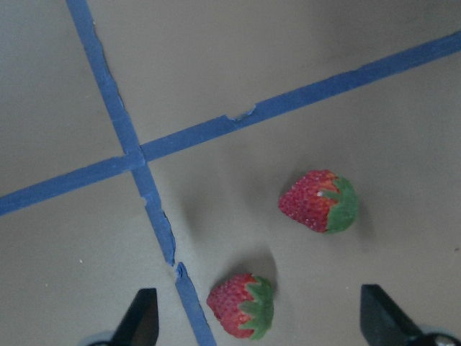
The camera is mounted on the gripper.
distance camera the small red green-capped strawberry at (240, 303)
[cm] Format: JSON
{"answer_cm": 16.5}

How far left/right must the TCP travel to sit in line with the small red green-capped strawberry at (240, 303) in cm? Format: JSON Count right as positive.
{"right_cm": -0.8}

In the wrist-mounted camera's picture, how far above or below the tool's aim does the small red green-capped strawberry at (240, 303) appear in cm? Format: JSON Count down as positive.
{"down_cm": 0.6}

